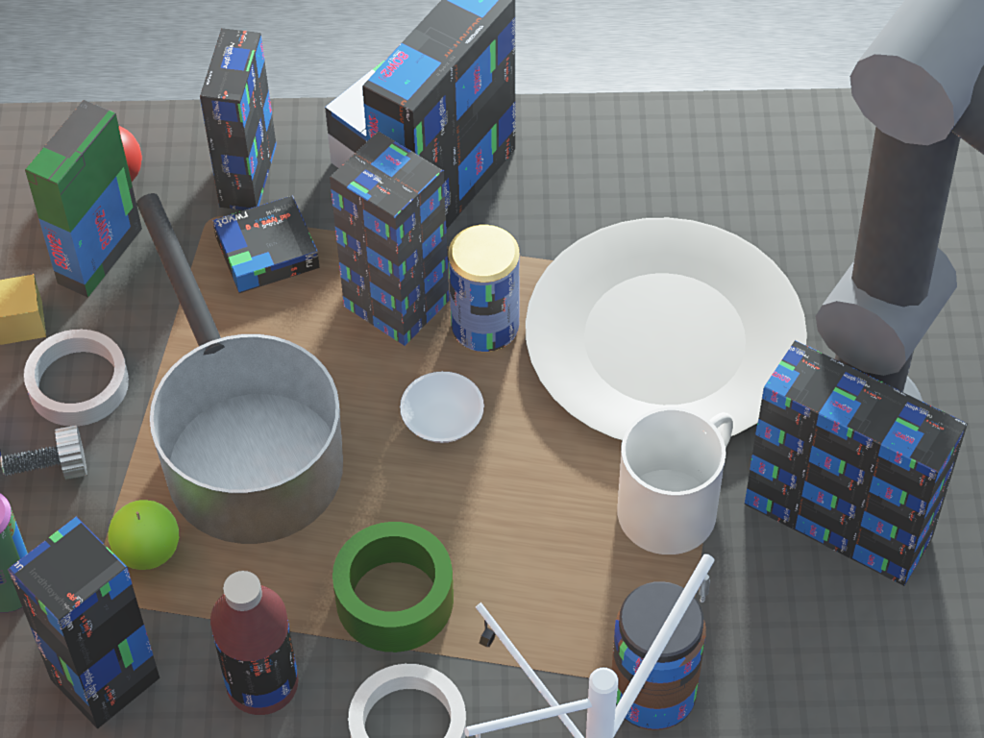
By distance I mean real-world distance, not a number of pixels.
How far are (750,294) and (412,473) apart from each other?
1.251ft

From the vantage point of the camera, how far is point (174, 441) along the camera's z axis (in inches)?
82.33

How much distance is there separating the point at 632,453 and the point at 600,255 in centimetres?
26.3

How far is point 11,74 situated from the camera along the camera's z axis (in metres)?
3.319

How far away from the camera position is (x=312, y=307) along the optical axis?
7.178 ft

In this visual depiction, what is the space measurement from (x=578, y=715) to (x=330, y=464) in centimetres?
31.7

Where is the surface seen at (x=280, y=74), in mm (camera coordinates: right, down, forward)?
(-314, -437, 3314)

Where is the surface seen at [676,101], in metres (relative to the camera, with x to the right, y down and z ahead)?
(0.192, -0.280, 2.333)

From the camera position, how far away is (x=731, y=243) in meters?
2.204

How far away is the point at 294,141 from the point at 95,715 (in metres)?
0.673

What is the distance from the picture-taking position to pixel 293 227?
220.8 centimetres

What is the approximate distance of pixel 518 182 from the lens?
7.461 feet

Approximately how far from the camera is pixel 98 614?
71.33 inches

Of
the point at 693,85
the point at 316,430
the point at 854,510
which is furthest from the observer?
the point at 693,85

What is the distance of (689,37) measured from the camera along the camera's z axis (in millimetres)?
3347

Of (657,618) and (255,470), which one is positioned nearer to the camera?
(657,618)

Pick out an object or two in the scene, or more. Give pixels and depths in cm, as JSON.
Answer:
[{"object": "box", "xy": [266, 244], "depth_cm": 219.6}]

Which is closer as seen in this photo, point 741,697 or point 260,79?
point 741,697
